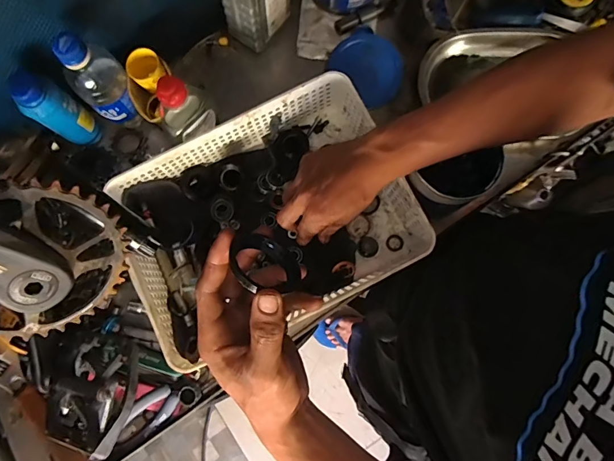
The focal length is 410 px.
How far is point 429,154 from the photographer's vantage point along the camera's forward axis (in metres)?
0.420

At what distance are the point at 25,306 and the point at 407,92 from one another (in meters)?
0.532

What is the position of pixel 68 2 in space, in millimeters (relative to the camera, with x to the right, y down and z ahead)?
(-249, -237, 411)

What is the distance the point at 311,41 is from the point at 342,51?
5.0cm

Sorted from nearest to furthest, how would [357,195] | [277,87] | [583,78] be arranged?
[583,78] → [357,195] → [277,87]

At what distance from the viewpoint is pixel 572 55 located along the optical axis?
36.0cm

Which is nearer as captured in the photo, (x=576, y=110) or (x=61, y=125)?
(x=576, y=110)

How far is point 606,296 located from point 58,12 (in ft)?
1.717

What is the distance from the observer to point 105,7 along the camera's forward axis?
44.9 centimetres

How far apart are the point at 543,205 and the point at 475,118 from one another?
87.7cm

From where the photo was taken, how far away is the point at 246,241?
32.1 cm

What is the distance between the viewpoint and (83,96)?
0.466m

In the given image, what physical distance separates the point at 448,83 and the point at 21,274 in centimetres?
57.9

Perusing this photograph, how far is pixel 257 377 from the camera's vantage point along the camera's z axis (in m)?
0.286

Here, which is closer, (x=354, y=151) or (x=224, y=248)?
(x=224, y=248)

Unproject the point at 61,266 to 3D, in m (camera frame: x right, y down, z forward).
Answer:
(-0.171, 0.025, 0.273)

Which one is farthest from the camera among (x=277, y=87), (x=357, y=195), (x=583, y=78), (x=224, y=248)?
(x=277, y=87)

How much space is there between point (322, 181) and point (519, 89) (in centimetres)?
19.9

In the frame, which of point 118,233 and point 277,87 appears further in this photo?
point 277,87

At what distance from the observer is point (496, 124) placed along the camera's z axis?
0.396m

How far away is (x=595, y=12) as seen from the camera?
0.588 metres

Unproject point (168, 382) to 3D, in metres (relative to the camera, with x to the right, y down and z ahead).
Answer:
(-0.173, 0.188, 0.496)

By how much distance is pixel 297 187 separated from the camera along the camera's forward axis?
1.530 feet
